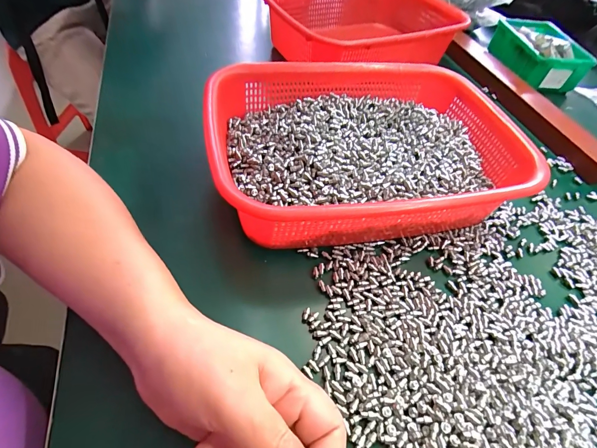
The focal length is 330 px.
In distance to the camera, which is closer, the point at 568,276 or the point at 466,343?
the point at 466,343

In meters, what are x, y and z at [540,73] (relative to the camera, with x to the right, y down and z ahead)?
(0.371, -0.230, 0.508)

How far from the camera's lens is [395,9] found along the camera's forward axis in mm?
687

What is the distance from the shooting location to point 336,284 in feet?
0.89

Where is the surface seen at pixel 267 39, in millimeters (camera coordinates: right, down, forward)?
(-52, -312, 562)

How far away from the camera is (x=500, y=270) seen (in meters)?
0.30

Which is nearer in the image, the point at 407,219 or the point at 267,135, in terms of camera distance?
the point at 407,219

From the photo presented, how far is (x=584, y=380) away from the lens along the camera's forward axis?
24.3 cm

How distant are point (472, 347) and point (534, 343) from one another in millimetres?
50

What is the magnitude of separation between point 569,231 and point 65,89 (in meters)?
1.04

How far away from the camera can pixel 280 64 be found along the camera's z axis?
346 millimetres

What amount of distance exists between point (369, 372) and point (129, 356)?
0.498ft

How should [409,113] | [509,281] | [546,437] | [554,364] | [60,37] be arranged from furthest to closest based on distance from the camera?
[60,37] > [409,113] > [509,281] > [554,364] > [546,437]

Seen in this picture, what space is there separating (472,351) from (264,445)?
177mm

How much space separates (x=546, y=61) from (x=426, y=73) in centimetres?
25.8

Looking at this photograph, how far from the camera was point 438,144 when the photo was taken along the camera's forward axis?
1.100ft

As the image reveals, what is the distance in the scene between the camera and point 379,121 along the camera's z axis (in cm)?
36.6

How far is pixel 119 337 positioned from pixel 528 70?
630 millimetres

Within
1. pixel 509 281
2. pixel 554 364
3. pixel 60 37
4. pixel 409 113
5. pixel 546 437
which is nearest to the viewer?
pixel 546 437

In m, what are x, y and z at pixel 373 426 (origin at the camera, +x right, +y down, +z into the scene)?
(0.047, 0.128, 0.209)

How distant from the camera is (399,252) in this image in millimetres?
299

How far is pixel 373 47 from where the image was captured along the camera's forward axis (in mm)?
427
